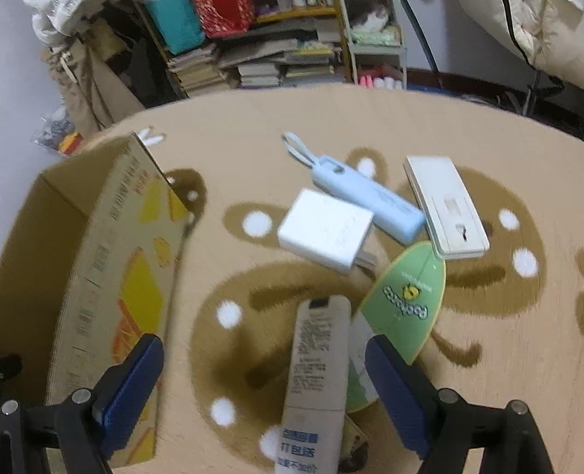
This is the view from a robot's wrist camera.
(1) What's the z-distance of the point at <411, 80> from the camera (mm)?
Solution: Close to 1080 mm.
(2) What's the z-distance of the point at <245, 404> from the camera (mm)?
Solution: Close to 173 mm.
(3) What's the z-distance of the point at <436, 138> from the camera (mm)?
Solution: Close to 277 mm.
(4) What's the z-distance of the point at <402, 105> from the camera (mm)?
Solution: Close to 324 mm.
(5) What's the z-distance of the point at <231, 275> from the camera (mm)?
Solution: Close to 230 mm.
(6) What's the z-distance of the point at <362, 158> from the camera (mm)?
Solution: Close to 277 mm.
